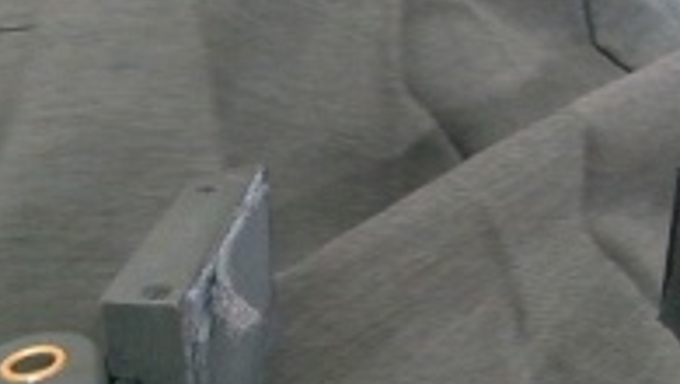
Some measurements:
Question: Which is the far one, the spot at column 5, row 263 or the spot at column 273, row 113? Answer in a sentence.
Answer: The spot at column 273, row 113 is more distant.

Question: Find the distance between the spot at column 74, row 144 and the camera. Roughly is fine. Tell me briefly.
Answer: 19 cm from the camera.

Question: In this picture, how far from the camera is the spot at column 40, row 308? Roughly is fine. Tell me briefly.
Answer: About 17 cm.

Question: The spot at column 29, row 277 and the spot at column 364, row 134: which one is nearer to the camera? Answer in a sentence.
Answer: It's the spot at column 29, row 277.

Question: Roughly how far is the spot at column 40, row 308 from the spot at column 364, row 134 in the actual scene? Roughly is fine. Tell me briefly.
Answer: About 10 cm.

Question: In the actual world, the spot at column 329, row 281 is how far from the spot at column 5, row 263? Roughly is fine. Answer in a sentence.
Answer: My estimate is 7 cm.

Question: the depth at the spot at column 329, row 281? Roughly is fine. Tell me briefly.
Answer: 18 cm from the camera.

